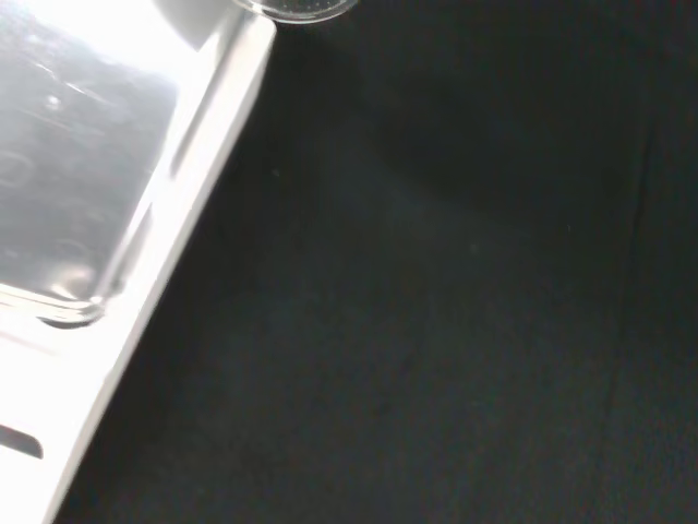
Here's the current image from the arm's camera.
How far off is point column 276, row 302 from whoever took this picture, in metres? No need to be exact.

roughly 0.27 metres

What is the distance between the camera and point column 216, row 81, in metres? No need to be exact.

roughly 0.23 metres

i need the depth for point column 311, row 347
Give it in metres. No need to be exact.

roughly 0.27 metres

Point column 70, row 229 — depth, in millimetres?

roughly 199 millimetres

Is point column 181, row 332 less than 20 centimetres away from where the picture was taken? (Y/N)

N

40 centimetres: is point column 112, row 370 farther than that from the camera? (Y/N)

N

